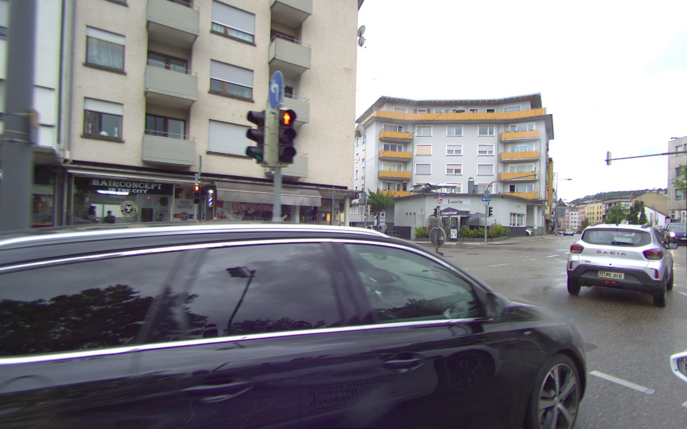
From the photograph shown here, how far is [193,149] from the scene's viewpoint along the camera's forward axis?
16870 millimetres

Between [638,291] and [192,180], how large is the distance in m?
16.7

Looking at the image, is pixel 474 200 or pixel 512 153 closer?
pixel 474 200

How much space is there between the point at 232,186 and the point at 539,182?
150ft

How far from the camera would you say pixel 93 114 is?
18.6 m

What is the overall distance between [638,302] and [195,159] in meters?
16.9

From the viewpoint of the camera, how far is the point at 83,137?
14533mm

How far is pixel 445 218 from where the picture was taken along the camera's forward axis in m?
37.0

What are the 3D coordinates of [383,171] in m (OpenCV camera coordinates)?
(5.47, -6.40, 51.30)

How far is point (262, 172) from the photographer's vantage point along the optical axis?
61.7ft

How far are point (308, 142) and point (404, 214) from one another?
929 inches

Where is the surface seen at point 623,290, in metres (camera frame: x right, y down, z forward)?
(5.02, 1.29, 6.38)

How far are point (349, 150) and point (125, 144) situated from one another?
11868mm

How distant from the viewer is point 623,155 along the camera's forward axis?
76.1ft

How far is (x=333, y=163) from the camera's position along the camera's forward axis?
21.3 meters

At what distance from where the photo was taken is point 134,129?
1552 centimetres

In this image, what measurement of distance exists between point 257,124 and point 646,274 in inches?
283

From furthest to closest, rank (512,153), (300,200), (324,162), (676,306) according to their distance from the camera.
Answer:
(512,153) → (324,162) → (300,200) → (676,306)

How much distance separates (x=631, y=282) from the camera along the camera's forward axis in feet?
19.6

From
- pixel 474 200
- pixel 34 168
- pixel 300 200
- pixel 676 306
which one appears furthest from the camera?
pixel 474 200

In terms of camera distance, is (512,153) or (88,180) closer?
(88,180)

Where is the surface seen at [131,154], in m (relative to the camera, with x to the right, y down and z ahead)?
(-9.42, -2.66, 15.46)

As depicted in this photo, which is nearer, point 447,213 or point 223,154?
point 223,154
